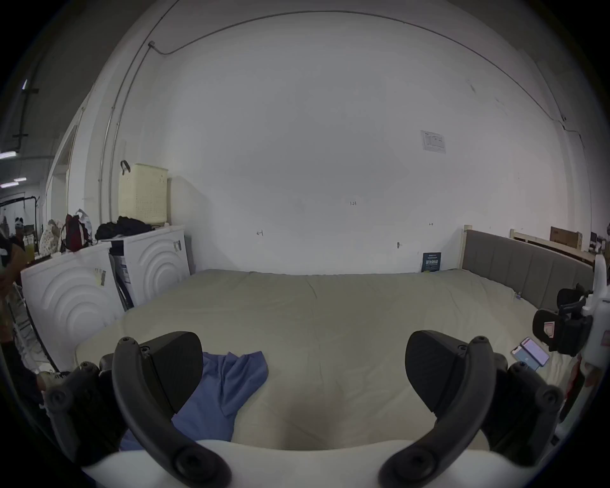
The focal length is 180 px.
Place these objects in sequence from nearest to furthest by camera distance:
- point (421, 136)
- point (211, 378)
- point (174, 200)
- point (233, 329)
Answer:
point (211, 378), point (233, 329), point (421, 136), point (174, 200)

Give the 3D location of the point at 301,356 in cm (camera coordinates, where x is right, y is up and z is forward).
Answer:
(-1.1, -33.2, 47.1)

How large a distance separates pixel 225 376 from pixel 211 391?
2.29 inches

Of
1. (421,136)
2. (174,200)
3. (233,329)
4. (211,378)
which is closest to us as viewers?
(211,378)

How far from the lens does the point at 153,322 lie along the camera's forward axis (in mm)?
528

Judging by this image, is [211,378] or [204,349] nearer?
[211,378]

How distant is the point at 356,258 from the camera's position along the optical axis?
1.23 metres

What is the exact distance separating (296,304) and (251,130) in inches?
47.97

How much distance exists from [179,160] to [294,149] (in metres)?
1.02

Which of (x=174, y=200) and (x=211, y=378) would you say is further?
(x=174, y=200)

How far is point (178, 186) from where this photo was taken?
4.120ft

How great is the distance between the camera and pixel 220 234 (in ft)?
4.25

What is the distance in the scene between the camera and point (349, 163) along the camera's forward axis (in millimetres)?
1115

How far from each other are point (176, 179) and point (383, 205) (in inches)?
66.21

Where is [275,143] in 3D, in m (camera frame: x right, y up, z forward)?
(-0.208, 0.711, 1.135)

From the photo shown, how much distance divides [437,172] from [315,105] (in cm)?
102.6

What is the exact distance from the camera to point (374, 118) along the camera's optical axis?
102.7 cm

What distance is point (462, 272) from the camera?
982 mm

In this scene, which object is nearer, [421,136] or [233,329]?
[233,329]

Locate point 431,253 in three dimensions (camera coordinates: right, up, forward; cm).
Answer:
(96.6, -6.7, 116.8)

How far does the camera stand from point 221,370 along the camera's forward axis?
1.216ft

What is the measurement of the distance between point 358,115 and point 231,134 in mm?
954

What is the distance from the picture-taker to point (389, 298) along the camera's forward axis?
791 millimetres
